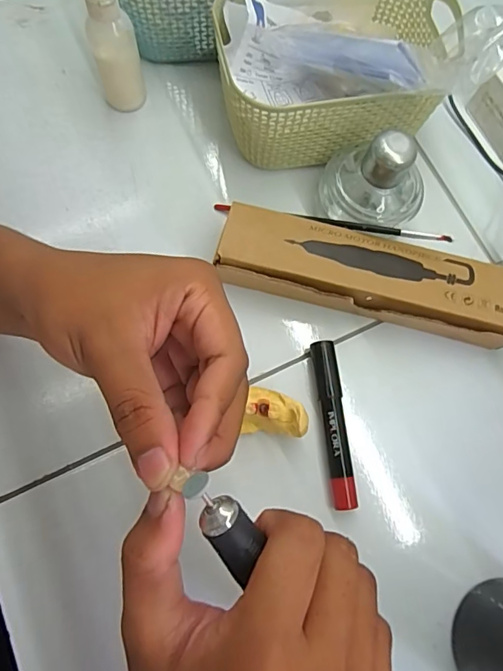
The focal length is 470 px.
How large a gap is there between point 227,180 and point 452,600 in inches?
13.16

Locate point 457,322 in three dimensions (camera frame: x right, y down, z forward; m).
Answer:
(0.139, -0.010, 0.314)

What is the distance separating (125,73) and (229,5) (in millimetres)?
92

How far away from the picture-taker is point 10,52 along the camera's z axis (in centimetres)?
39.7

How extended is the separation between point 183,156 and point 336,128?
0.423 ft

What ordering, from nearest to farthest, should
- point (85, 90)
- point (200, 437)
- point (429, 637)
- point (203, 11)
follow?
point (200, 437) < point (429, 637) < point (203, 11) < point (85, 90)

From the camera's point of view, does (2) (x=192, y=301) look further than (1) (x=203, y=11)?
No

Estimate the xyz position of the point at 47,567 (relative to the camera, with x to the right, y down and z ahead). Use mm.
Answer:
(-126, 142, 307)

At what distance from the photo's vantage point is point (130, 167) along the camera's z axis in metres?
0.376

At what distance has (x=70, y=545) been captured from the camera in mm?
313

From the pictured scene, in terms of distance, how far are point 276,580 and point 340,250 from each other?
0.213 metres

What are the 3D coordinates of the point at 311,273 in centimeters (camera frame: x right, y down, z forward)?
(4.1, -4.2, 31.5)

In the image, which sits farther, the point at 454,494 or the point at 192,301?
the point at 454,494

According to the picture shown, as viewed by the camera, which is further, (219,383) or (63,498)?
(63,498)

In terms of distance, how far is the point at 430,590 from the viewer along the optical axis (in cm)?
30.6

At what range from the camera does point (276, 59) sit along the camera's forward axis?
35.2 cm

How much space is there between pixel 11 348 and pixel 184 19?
28.0 cm

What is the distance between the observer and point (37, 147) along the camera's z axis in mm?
373

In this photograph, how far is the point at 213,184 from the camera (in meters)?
0.376

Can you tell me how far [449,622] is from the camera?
0.302 metres

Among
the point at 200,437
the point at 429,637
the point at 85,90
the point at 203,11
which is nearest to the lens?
the point at 200,437

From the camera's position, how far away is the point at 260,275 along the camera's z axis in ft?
1.046

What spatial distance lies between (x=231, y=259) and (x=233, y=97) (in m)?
0.110
